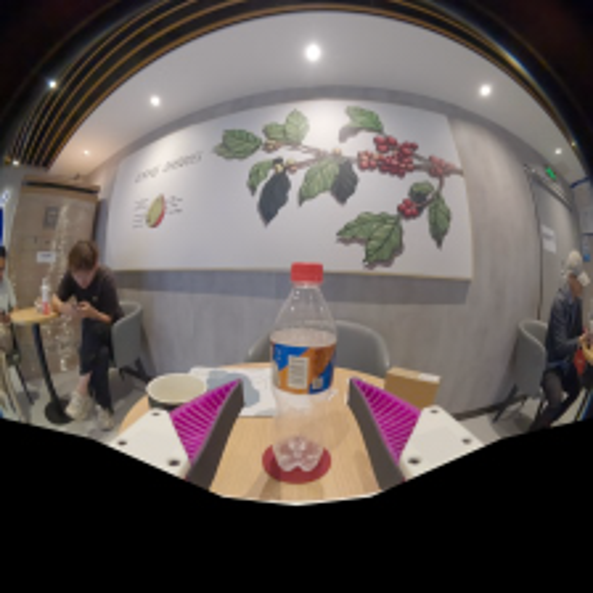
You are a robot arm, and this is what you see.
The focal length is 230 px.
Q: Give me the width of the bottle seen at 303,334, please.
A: 53 mm
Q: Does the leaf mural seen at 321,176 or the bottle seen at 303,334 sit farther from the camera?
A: the leaf mural
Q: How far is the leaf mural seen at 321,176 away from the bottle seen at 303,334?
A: 1269 mm
